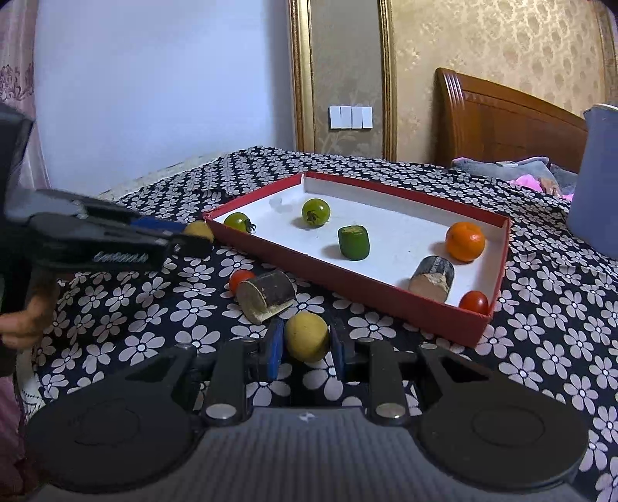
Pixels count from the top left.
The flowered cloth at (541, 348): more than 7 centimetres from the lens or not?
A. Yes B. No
A. Yes
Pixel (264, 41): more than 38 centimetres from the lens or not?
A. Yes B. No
A. Yes
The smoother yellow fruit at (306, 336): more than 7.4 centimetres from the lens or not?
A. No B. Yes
B. Yes
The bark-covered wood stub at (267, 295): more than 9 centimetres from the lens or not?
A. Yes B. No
A. Yes
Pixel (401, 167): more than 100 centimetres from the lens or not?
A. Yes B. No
B. No
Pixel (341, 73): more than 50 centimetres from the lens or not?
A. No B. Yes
B. Yes
